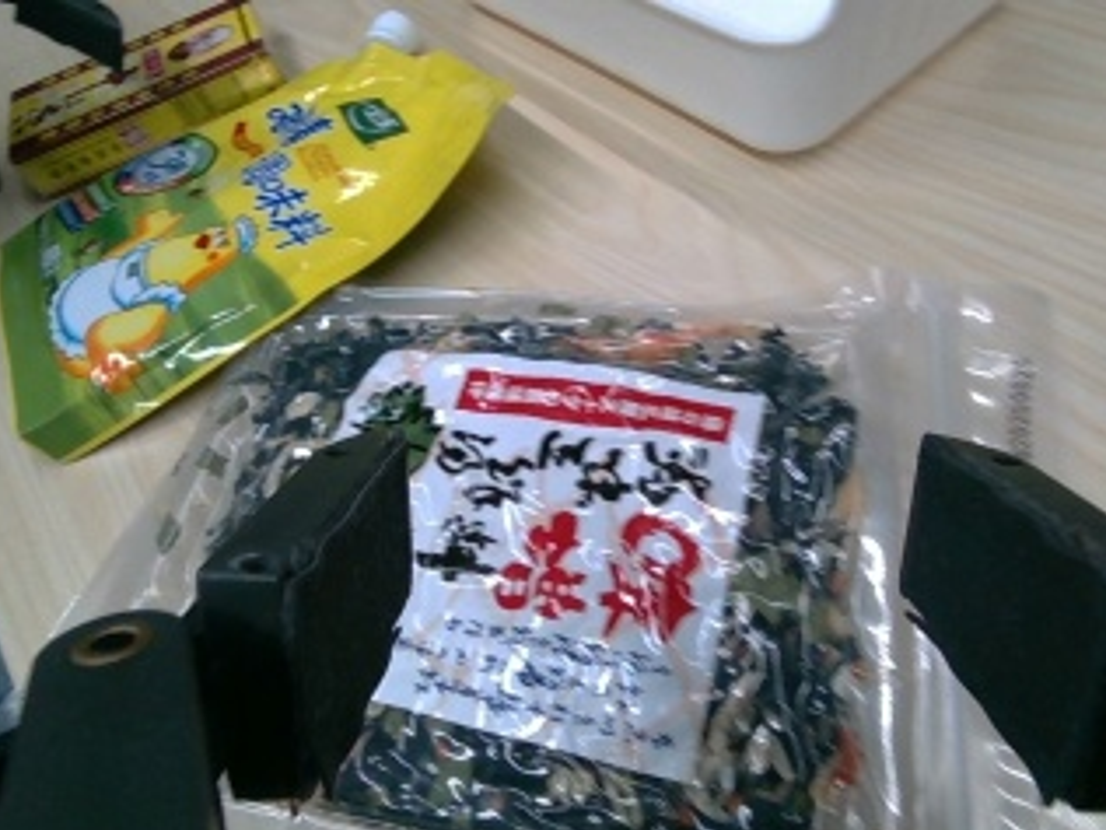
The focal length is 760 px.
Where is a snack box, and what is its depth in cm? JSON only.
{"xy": [92, 113], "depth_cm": 33.4}
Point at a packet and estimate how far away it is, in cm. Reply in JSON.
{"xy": [180, 253], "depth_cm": 26.7}
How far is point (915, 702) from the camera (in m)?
0.17
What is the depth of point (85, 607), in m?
0.23
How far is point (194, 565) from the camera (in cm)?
21.9
